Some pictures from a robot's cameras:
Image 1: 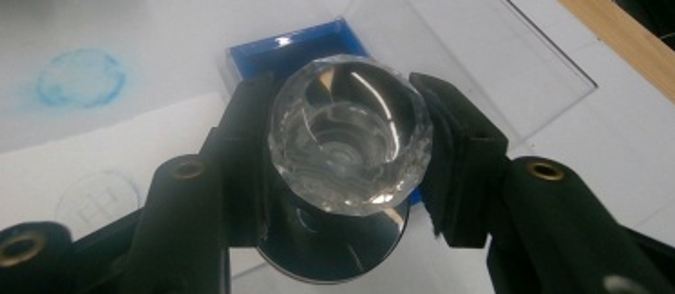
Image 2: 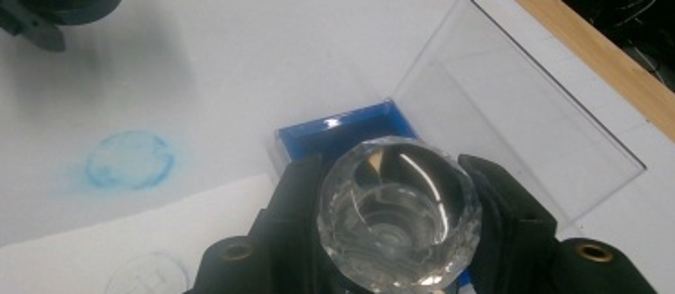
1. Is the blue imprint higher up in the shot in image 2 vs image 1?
no
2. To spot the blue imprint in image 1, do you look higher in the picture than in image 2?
yes
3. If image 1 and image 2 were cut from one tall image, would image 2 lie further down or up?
up
